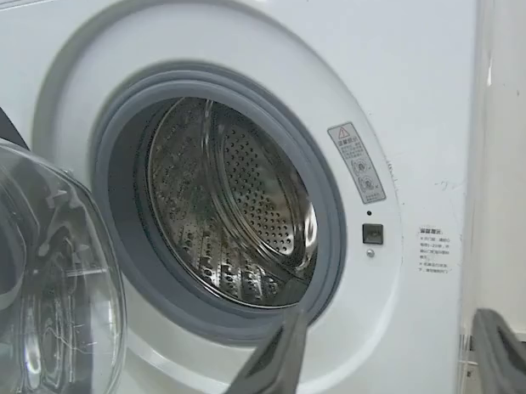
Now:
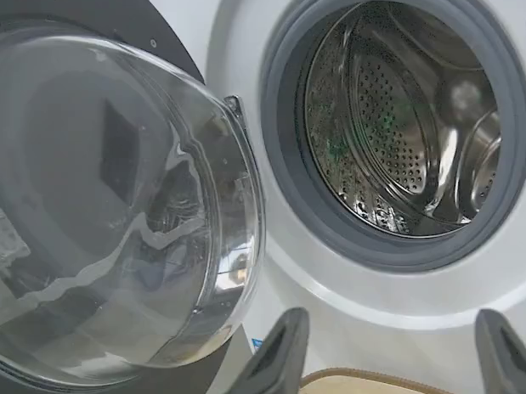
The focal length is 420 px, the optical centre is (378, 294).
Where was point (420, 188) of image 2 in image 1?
[289, 250]
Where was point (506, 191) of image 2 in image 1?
[327, 275]
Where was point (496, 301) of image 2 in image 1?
[333, 371]
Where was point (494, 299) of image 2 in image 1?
[332, 370]
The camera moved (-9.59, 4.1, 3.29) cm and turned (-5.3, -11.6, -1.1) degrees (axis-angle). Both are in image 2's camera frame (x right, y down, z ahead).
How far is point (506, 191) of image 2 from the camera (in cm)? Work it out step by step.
In image 1: (327, 275)
Lens distortion: small
With the camera's turn undone = (327, 275) rotated by (5.3, 11.6, 1.1) degrees = (413, 236)
Shift in x = 413 - 506 = -93 px
Pixels from centre = 413 - 378 = 35 px
Depth = (focal length · move right - pixels from centre · move ahead) / shift = (420 · (-9.59) - 35 · 3.29) / (-93) = (-4027.8 - 115.15) / (-93) = -4142.95 / (-93) = 44.5 cm
